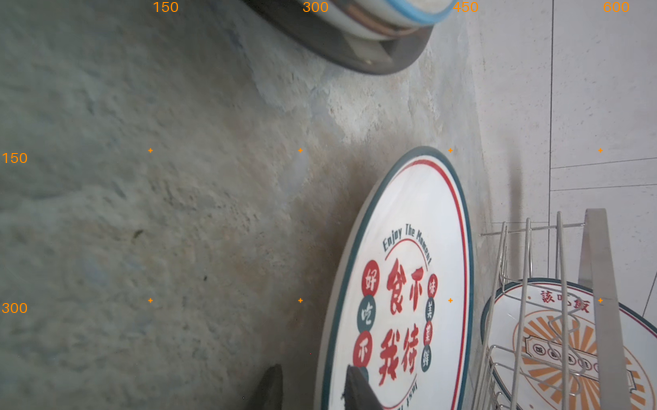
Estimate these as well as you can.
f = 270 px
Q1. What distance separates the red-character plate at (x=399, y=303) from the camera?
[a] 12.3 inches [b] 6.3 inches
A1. [b] 6.3 inches

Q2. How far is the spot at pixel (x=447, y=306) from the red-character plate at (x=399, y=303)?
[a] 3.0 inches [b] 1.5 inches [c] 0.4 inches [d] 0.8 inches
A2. [a] 3.0 inches

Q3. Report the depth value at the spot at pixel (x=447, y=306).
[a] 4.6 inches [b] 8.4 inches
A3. [b] 8.4 inches

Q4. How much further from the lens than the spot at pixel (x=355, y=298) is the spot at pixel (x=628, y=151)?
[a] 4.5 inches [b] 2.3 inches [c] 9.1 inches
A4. [c] 9.1 inches

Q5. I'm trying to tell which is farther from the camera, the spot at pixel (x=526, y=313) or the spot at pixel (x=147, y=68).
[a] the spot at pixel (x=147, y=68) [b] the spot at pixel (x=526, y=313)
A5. [b] the spot at pixel (x=526, y=313)

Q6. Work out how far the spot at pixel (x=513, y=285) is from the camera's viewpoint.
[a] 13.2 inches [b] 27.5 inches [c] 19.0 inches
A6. [a] 13.2 inches

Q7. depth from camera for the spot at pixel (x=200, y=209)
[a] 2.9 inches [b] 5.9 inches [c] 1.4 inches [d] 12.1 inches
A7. [a] 2.9 inches

